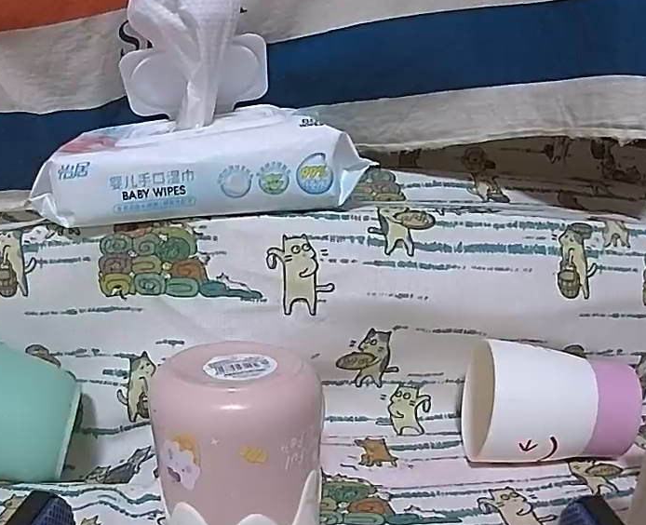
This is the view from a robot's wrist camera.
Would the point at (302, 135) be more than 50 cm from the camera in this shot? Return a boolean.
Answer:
False
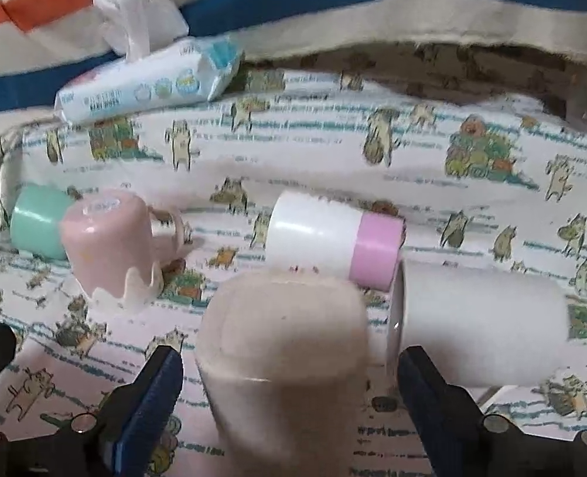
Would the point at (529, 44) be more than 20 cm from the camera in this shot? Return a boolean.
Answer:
True
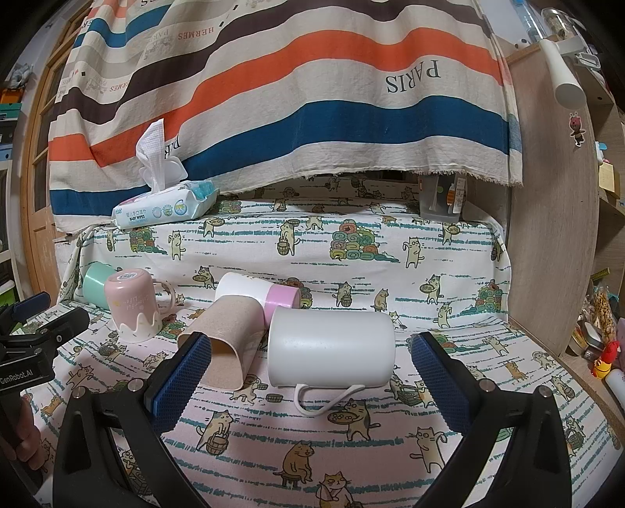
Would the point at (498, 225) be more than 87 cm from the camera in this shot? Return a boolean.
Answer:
False
